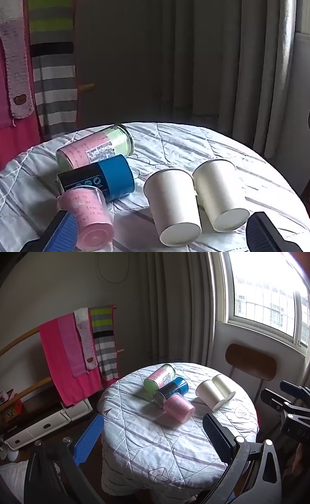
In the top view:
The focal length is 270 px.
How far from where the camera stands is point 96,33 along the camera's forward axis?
4.606 ft

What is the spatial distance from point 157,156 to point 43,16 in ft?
2.90

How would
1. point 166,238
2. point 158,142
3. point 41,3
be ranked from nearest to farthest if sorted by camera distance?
point 166,238
point 158,142
point 41,3

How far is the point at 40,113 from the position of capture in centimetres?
112.7

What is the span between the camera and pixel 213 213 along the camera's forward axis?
32.1cm

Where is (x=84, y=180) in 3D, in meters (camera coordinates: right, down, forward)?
(-0.099, 0.075, 0.359)

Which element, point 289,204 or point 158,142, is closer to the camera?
point 289,204

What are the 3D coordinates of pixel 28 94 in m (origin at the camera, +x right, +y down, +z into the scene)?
(-0.554, -0.144, 1.071)

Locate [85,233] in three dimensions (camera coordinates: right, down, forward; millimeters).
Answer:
(-82, 125, 288)

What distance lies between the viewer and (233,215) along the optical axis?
0.31 metres

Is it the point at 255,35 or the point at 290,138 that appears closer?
the point at 255,35

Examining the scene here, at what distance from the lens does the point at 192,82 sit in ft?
4.22

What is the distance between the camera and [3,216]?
355mm

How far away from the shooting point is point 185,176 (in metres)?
0.35

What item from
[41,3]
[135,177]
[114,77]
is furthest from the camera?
[114,77]

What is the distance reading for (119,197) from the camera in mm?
391

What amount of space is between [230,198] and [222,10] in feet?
2.93

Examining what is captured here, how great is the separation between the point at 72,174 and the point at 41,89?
33.95 inches

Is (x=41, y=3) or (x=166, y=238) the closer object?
(x=166, y=238)

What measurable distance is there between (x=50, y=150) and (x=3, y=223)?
219 millimetres

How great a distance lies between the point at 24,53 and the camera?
39.97 inches

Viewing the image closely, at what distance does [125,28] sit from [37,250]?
1521 mm

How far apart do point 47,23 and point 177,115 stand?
31.33 inches
